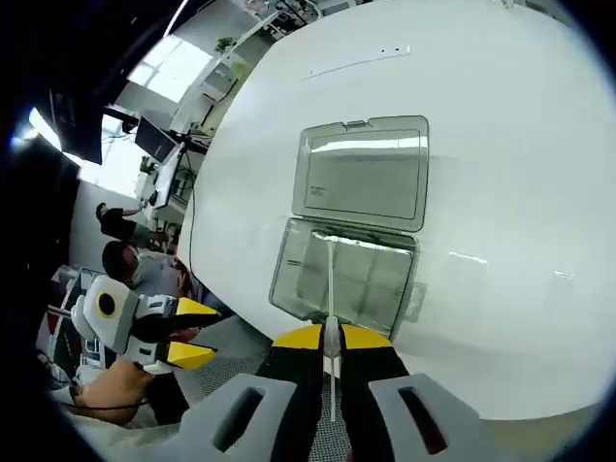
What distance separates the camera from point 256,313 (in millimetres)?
337

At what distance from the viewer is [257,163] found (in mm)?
442

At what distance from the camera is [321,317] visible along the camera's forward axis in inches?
9.07

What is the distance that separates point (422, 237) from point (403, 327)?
0.104 meters

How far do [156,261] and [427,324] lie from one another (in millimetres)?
1217

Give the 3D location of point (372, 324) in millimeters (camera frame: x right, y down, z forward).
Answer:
(73, 110, 213)

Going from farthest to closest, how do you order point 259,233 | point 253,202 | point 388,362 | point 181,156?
point 181,156 → point 253,202 → point 259,233 → point 388,362

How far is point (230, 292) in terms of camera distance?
0.397 metres

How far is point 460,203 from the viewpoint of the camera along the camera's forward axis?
0.181 m

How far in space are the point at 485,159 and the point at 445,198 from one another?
0.257 feet

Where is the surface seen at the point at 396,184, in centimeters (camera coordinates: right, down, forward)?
(8.9, -4.7, 19.1)

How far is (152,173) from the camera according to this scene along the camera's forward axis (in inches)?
75.83

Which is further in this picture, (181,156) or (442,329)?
(181,156)

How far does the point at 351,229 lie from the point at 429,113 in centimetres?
20.8

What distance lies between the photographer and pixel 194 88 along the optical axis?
3.183 m

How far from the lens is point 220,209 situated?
50.4 cm

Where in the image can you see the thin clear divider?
(331, 280)

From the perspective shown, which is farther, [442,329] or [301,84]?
[301,84]
